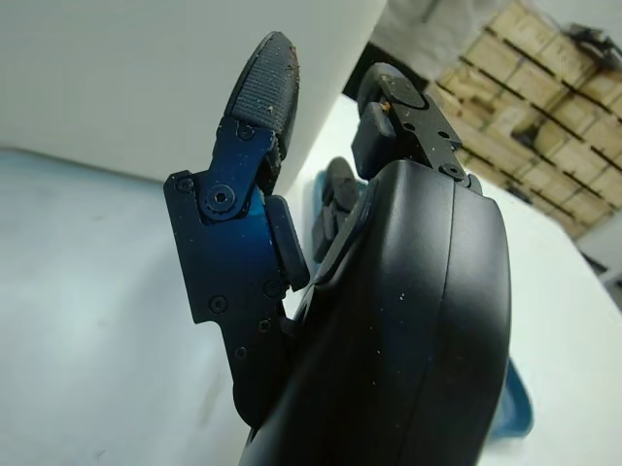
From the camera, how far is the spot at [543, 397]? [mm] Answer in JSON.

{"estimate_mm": 254}

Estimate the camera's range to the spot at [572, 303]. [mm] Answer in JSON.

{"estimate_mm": 396}

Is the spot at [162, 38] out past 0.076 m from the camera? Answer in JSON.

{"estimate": true}

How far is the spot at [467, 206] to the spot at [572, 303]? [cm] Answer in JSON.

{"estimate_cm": 47.9}

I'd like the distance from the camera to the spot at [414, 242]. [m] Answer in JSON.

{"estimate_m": 0.063}

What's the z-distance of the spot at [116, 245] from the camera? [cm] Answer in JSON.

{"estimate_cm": 17.4}

